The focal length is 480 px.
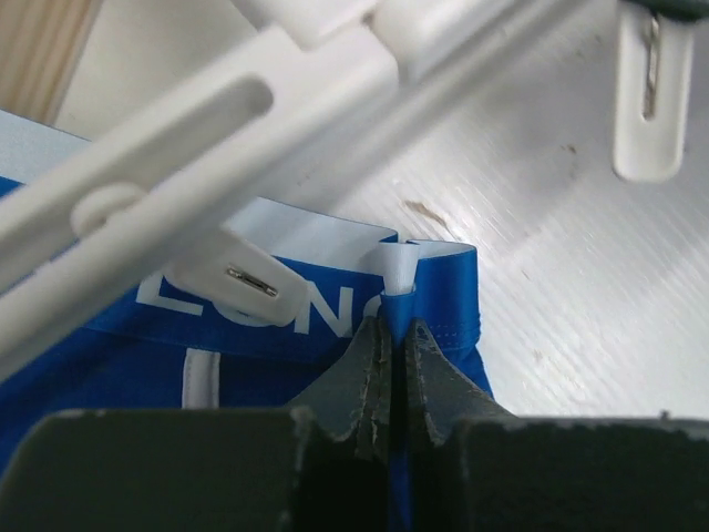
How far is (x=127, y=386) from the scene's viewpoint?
149 mm

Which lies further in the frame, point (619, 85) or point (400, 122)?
point (400, 122)

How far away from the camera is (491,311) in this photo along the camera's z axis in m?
0.156

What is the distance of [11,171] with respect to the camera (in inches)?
6.07

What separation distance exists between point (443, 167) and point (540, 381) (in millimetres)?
78

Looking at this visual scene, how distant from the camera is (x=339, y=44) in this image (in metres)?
0.080

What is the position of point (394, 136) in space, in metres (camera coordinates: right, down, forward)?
(0.014, -0.043, 0.163)

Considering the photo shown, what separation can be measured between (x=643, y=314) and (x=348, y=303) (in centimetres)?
10.1

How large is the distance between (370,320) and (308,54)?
7.7 centimetres

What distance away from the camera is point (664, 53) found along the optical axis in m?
0.098

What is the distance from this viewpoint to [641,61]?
0.326ft

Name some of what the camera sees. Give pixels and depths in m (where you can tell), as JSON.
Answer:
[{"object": "small clip", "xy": [239, 283], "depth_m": 0.122}, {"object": "hanger bar", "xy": [206, 144]}]

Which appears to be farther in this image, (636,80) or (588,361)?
(588,361)

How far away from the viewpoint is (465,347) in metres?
0.147

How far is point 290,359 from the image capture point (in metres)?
0.151

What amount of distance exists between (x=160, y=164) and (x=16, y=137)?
0.100 metres

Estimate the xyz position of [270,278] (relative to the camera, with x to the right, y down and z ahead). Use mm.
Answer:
(-21, 4, 129)

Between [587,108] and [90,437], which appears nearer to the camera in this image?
[90,437]
